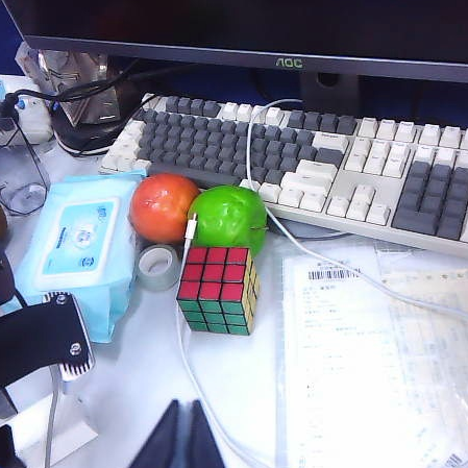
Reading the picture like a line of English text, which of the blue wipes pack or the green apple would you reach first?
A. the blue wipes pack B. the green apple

A.

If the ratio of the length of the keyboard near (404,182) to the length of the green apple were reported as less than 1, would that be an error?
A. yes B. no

A.

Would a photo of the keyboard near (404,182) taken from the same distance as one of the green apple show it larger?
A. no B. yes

B.

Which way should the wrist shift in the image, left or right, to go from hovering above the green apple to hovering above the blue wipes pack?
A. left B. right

A.

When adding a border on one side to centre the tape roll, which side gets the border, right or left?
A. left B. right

A.

